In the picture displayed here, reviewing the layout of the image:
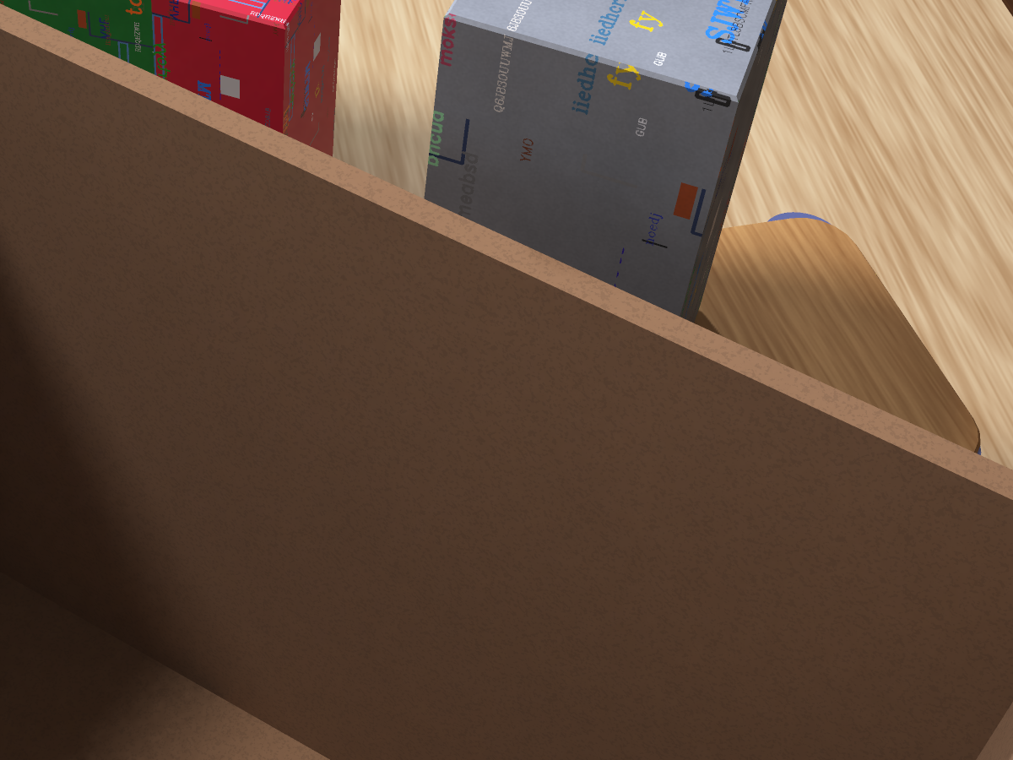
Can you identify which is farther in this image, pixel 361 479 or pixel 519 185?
pixel 361 479

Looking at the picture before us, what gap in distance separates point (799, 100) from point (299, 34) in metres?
0.354

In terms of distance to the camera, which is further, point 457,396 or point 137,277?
point 137,277

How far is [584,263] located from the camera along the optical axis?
37.1 centimetres

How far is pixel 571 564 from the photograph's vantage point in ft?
1.218

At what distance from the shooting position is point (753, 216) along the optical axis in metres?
0.683

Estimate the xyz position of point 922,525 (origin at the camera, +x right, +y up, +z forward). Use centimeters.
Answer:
(7.8, -2.7, 31.1)

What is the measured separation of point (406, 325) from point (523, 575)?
71mm

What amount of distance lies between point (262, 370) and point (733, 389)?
4.80 inches

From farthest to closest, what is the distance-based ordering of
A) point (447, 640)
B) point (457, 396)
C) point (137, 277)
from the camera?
point (447, 640) > point (137, 277) > point (457, 396)

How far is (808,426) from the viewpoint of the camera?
30.9 centimetres

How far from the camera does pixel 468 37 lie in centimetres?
33.8

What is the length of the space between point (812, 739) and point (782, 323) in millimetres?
167

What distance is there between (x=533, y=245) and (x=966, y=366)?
0.317m

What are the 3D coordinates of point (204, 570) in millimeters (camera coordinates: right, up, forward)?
(-83, -52, 454)

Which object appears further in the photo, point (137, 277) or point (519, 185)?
point (137, 277)

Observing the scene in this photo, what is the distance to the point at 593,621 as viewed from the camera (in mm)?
380

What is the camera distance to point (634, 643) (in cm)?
37.8

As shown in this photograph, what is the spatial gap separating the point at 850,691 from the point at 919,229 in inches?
14.81

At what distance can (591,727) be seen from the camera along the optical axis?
1.339ft

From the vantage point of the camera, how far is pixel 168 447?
1.391ft

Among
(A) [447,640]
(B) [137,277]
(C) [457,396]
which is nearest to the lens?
(C) [457,396]

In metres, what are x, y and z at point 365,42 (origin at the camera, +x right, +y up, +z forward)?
(-0.062, 0.149, 0.732)
